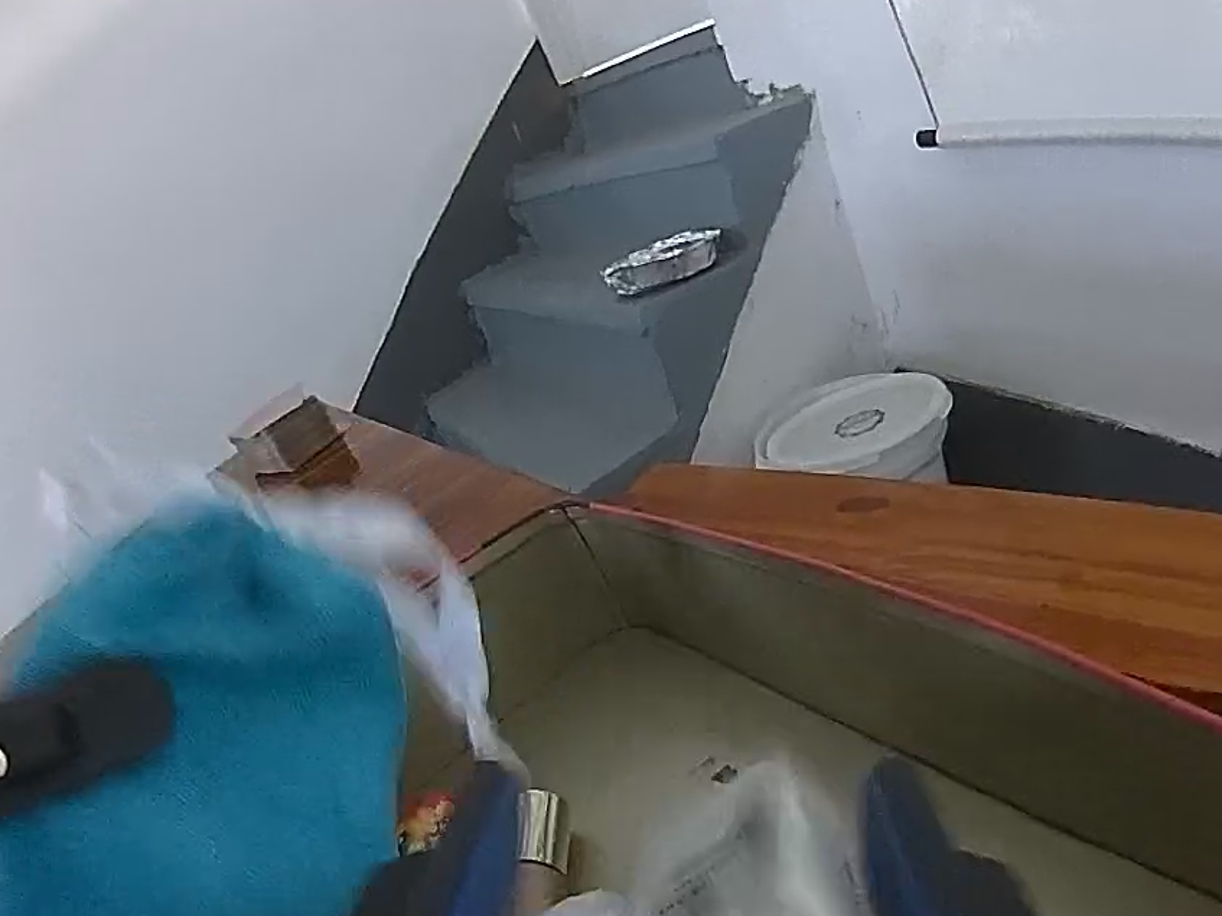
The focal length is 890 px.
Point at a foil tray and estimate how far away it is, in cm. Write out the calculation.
Location: (662, 260)
Edges: (607, 288), (725, 239)
Span in pixels = √((725 - 607)² + (288 - 239)²) = 128 px
True span ≈ 20.4 cm
Distance from the camera = focal length × true span / span in pixels = 890 × 20.4 / 128 = 141.8 cm
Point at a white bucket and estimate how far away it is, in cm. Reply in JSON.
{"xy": [857, 423], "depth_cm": 132.2}
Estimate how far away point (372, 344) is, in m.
1.98
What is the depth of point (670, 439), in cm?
142.8
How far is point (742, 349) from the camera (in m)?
1.43
